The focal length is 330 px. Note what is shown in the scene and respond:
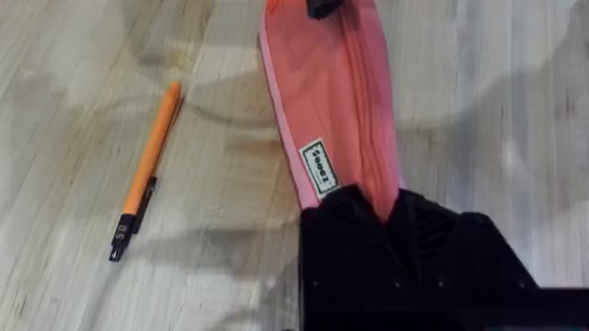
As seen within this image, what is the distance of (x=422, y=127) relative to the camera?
28.8cm

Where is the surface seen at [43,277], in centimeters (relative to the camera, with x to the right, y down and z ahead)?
(-17.0, 7.4, 23.0)

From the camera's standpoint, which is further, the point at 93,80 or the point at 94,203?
the point at 93,80

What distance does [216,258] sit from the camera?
242 millimetres

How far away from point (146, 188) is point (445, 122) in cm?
25.1

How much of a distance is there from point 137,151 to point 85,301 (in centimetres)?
11.1

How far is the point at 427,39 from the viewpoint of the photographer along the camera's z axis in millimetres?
316

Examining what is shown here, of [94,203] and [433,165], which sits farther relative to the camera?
[433,165]

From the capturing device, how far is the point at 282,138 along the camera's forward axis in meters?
0.27

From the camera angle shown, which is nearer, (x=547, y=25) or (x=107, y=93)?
(x=107, y=93)

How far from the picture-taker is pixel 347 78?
0.19 meters

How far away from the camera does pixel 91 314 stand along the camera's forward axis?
22.5 centimetres

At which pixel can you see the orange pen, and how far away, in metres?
(147, 175), 0.250 metres

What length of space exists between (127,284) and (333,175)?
0.528 feet

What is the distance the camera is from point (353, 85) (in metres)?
0.19

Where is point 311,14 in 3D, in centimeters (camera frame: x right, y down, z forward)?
(1.1, -9.0, 19.4)

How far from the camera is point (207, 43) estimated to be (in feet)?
0.97

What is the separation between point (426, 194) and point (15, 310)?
0.999 ft
